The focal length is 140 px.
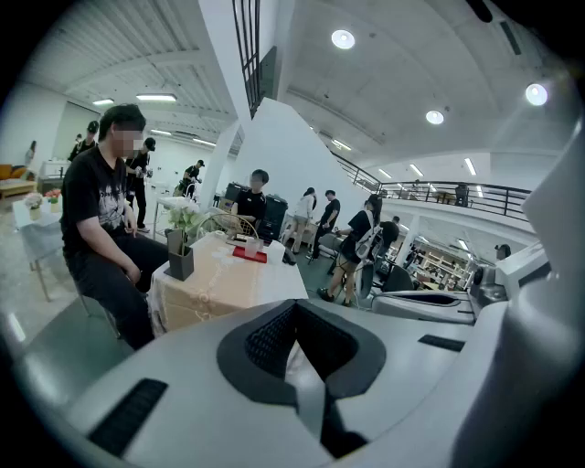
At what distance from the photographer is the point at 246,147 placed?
303.2cm

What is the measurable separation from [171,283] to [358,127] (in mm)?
6807

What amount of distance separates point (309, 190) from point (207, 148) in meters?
4.031

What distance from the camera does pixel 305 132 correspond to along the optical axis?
126.54 inches

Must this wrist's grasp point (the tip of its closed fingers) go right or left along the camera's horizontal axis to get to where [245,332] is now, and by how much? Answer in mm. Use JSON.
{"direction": "left", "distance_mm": 33}

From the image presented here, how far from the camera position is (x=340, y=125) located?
4621 mm

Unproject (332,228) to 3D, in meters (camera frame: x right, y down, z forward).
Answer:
(0.853, -0.111, 2.978)

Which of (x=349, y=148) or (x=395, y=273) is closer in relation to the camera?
(x=395, y=273)

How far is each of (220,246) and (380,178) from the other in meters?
6.793

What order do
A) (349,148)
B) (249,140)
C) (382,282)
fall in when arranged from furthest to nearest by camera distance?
1. (349,148)
2. (249,140)
3. (382,282)

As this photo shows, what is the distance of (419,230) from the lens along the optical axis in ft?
11.989

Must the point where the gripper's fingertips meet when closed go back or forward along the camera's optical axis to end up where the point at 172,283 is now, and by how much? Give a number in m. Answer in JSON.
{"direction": "forward", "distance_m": 0.253}

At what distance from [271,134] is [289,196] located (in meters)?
1.676

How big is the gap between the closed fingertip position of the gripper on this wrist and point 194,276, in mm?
518

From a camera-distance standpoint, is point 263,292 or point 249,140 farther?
point 249,140

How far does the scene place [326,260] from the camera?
129.91 inches

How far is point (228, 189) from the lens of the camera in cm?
262.1

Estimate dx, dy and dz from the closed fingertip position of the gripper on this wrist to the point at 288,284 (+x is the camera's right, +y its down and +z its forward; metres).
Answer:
(-0.033, 0.195, 0.527)

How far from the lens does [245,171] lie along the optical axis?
3140mm

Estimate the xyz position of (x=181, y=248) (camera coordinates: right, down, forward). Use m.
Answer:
(-0.414, 0.056, 0.426)

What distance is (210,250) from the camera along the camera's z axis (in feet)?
2.144

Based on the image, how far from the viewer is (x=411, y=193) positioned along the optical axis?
4.274 metres

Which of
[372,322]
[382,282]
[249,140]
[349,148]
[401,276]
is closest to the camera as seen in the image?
[372,322]

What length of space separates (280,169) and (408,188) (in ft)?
16.488

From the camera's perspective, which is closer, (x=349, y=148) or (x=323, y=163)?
(x=323, y=163)

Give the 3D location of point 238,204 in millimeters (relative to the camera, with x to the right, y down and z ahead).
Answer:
(-723, -375, 1701)

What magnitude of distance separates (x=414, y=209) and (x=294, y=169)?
4.119 meters
